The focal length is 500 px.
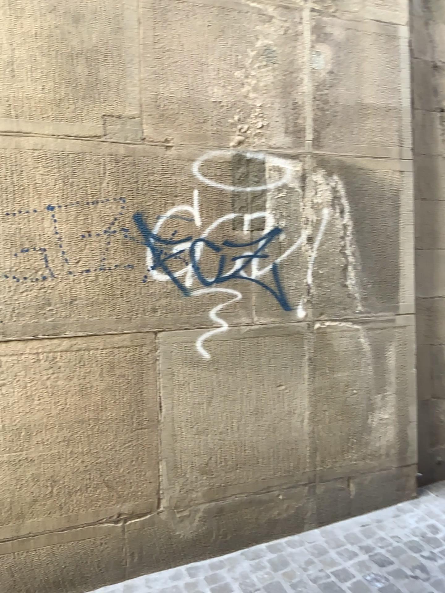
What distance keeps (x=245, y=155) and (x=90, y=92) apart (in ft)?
2.60

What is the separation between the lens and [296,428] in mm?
2693

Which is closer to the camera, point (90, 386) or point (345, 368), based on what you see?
point (90, 386)

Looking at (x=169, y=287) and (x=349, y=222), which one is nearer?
(x=169, y=287)

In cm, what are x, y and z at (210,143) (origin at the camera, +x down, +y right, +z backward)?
(-75, -6, -245)

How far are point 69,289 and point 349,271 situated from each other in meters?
1.49

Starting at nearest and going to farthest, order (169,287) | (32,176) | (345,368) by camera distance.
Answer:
(32,176) < (169,287) < (345,368)

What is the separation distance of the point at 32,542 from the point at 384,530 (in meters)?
1.80

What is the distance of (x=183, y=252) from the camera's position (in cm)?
243

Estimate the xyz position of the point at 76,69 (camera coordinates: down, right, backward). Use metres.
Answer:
(-1.01, -0.66, -2.22)

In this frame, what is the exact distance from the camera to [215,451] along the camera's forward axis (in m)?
2.54

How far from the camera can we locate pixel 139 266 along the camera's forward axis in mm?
2359

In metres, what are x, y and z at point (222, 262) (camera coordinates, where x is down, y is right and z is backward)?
(-0.17, 0.00, -2.50)

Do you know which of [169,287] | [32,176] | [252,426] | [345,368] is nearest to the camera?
[32,176]

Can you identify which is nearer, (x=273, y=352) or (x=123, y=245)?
(x=123, y=245)

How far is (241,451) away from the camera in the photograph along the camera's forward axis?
2.59m

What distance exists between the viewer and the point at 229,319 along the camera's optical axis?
252cm

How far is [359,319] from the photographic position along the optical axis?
278 centimetres

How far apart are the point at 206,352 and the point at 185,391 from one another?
0.22 meters

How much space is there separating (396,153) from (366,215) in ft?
1.36

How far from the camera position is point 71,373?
89.7 inches

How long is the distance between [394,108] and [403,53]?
12.7 inches

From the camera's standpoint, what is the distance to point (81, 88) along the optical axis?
7.33ft
